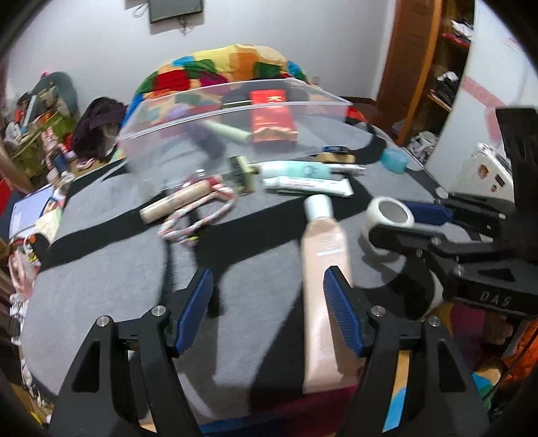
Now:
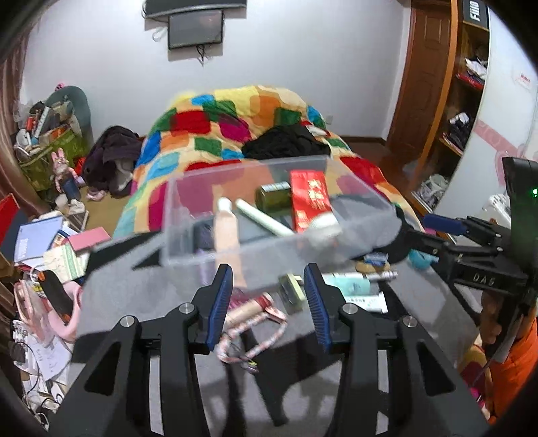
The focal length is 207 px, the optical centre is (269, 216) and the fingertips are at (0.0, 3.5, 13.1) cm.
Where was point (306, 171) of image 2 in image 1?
[268, 91]
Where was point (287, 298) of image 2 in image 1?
[238, 179]
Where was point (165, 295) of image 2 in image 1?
[127, 195]
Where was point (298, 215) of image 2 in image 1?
[255, 119]
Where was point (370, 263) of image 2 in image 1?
[329, 151]
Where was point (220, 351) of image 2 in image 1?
[164, 228]
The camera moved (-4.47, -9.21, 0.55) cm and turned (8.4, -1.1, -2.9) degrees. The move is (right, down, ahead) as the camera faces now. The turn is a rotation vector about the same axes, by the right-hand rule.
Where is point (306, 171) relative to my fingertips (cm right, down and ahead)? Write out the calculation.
Match in image 1: (268, 91)
Lens distortion: too large to triangulate
Estimated depth ≈ 32.0 cm
Right of the camera ≈ 5.9 cm
Down from the camera ≈ -7.2 cm
Offset = (right, down, depth) - fingertips = (5.9, -7.2, 32.0) - (0.0, 3.5, 13.1) = (5.9, -10.7, 18.9) cm
If I closed now, would that point be between the fingertips? no
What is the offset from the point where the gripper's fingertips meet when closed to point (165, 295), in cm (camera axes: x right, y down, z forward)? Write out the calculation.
Match in image 1: (127, 195)
Lens distortion: too large to triangulate
Estimated depth ≈ 19.6 cm
Right of the camera ≈ -11.4 cm
Down from the camera ≈ 8.6 cm
Offset = (right, down, depth) - fingertips = (-11.4, 8.6, 19.6) - (0.0, 3.5, 13.1) = (-11.4, 5.1, 6.5) cm
If I closed now, would that point be between the fingertips? no
